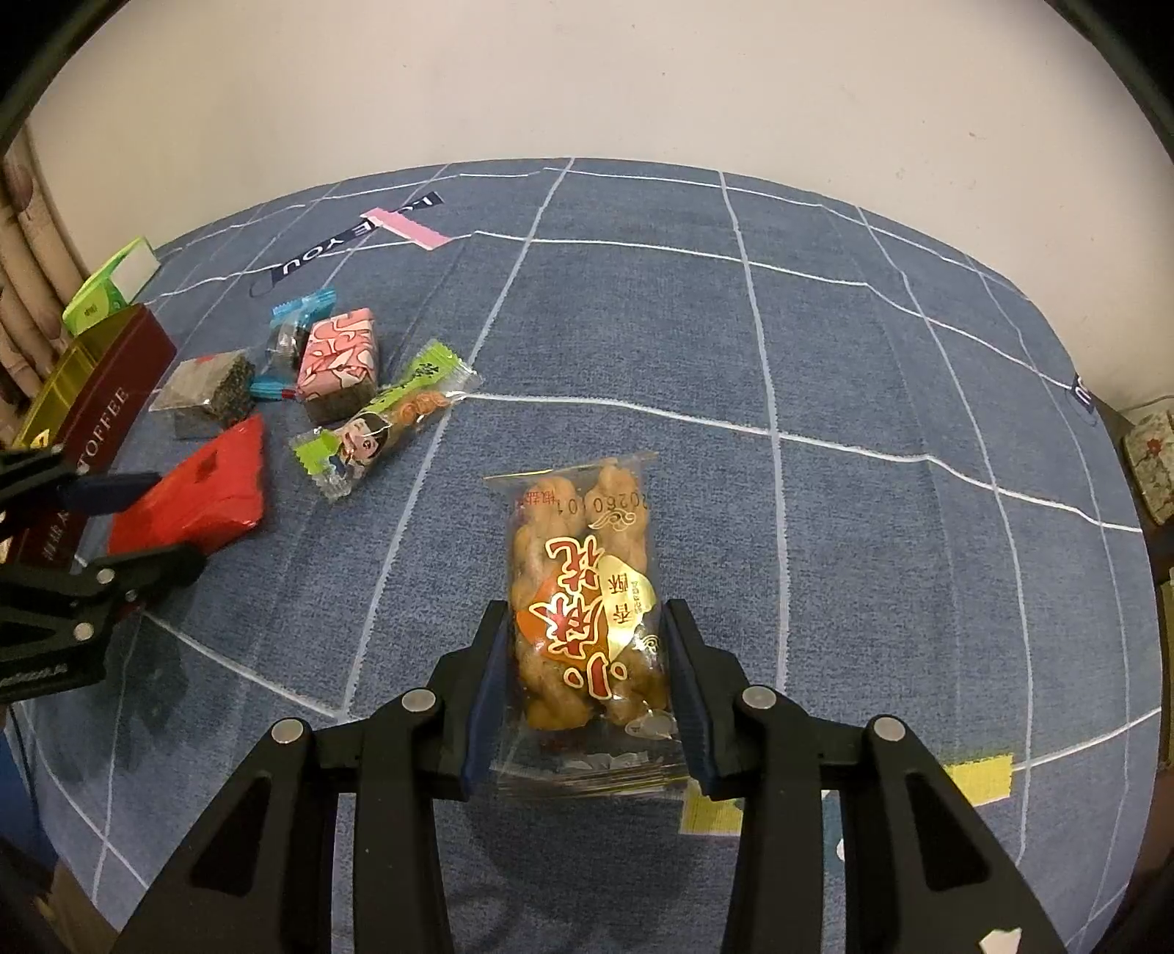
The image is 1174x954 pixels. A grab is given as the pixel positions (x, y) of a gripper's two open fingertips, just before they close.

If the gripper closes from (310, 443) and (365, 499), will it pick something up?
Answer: Yes

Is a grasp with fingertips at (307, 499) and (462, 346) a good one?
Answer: Yes

